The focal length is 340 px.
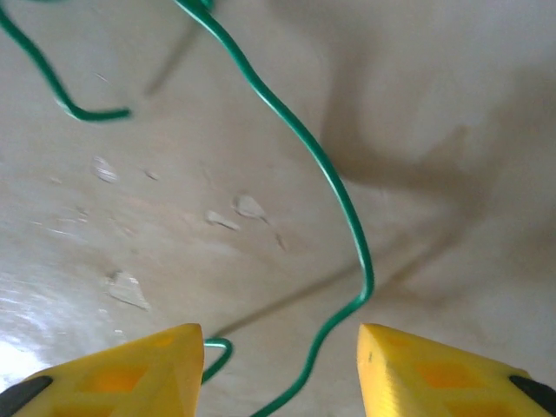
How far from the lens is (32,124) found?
0.106m

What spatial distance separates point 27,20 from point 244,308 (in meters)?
0.106

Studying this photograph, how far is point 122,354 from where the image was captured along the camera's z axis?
7.2 cm

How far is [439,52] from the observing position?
3.12 inches

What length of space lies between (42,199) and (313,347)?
0.104 metres

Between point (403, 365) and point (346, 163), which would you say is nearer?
point (403, 365)

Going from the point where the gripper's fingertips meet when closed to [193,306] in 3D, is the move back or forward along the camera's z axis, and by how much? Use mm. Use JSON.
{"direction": "forward", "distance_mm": 23}

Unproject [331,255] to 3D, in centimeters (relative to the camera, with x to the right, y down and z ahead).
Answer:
(1.6, 1.3, 10.1)

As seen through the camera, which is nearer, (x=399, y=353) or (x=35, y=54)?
(x=399, y=353)

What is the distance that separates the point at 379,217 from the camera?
94 mm

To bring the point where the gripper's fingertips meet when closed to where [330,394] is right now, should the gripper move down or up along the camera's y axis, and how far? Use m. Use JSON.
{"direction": "down", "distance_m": 0.028}

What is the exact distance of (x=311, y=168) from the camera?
94mm

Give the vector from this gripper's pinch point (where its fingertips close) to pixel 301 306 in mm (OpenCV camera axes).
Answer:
(7, -6, 15)

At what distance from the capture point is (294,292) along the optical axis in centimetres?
10.7

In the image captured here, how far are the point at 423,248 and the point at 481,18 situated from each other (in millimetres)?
57

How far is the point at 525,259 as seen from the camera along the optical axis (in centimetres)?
9.0

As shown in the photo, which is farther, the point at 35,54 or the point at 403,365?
the point at 35,54

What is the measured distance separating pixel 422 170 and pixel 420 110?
15 millimetres

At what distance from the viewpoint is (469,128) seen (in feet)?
0.273

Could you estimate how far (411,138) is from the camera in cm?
8.6

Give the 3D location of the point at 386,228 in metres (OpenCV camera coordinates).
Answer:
(0.030, 0.005, 0.095)

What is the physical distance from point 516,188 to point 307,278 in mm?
61

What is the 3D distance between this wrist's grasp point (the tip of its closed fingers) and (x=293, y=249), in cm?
2.6

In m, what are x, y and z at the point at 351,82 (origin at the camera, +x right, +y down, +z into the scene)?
(0.018, -0.032, 0.085)

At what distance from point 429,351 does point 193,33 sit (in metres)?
0.096
